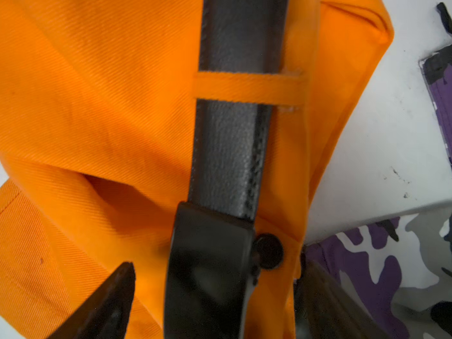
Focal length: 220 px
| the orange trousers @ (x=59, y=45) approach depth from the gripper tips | 2.5 cm |
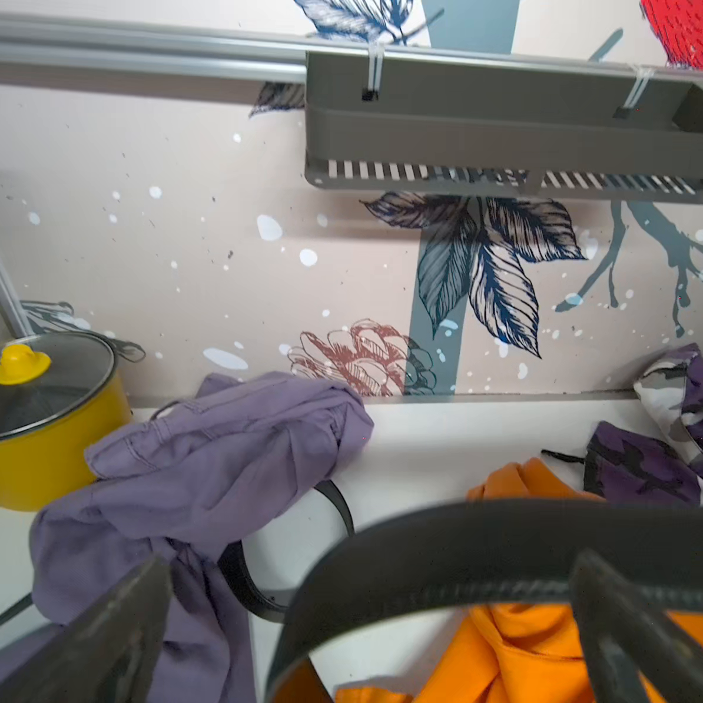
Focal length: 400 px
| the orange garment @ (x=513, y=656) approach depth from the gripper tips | 10.4 cm |
